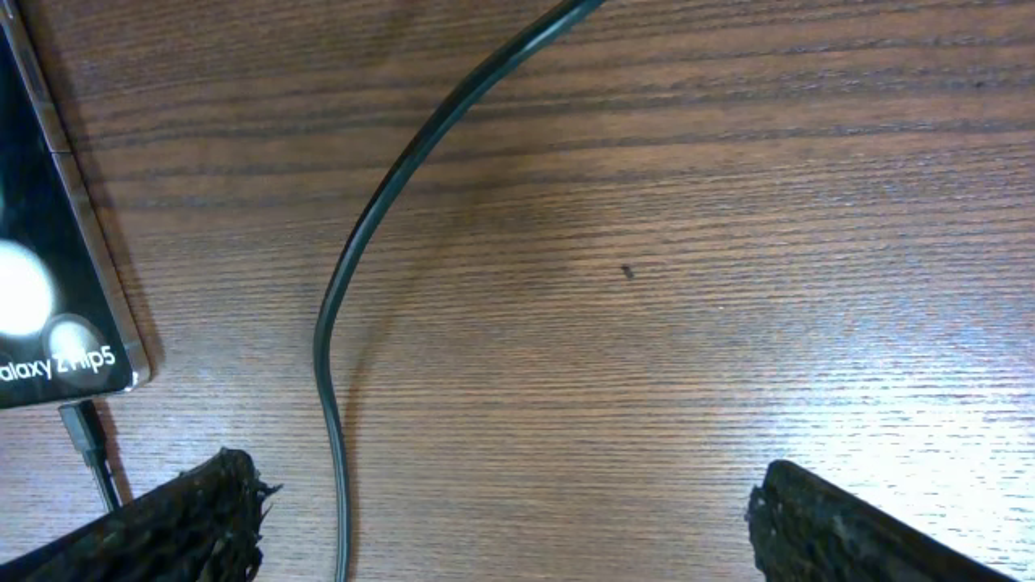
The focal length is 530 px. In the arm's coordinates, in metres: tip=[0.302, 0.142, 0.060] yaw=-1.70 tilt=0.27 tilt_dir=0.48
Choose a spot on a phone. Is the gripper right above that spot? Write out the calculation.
Phone: at (73, 356)
Where the gripper would land: (549, 355)
Error right in the picture ≈ -0.174 m
Error up in the picture ≈ -0.011 m
Picture right, in the arm's axes = (cos(yaw), sin(yaw)) = (cos(-1.70), sin(-1.70)) = (-0.129, -0.992)
Picture up, in the arm's axes = (-sin(yaw), cos(yaw)) = (0.992, -0.129)
Move = error right · picture right + error up · picture up = -0.174 · (-0.129, -0.992) + (-0.011) · (0.992, -0.129) = (0.012, 0.174) m
New position = tip + move = (0.302, 0.142) + (0.012, 0.174) = (0.314, 0.316) m
Distance to move = √(0.012² + 0.174²) = 0.174 m
Lined up (within 0.02 m)? 0.174 ≥ 0.02, so no
